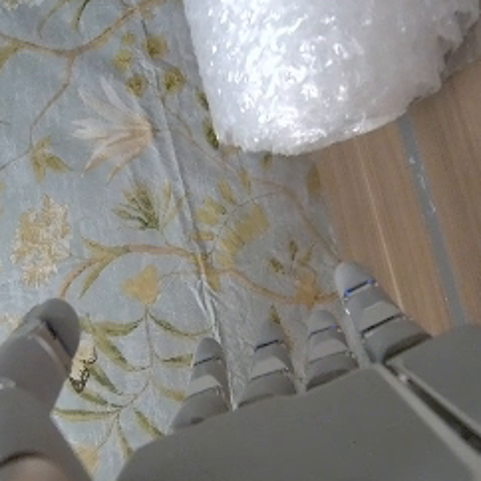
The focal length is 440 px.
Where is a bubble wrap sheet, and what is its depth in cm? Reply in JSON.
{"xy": [330, 2], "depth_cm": 16.5}
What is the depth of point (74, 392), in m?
0.483
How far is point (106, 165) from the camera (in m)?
0.526
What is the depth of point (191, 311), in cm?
50.1
